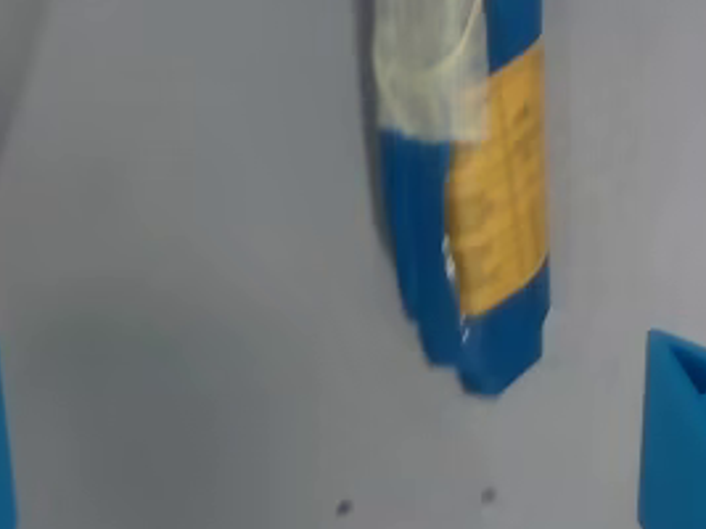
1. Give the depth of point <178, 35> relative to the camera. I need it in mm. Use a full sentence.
Relative to the camera, point <178, 35> sits at a depth of 352 mm.
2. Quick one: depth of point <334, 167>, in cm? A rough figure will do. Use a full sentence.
Measured from the camera, point <334, 167> is 36 cm away.
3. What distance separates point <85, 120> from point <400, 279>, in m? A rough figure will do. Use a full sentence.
The segment joining point <85, 120> and point <400, 279> has a length of 0.08 m.
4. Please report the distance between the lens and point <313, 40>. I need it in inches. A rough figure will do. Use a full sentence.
In this image, the depth of point <313, 40> is roughly 14 in.
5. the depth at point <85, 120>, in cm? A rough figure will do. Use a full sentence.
From where the picture was taken, point <85, 120> is about 36 cm away.
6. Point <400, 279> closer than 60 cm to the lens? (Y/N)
Y
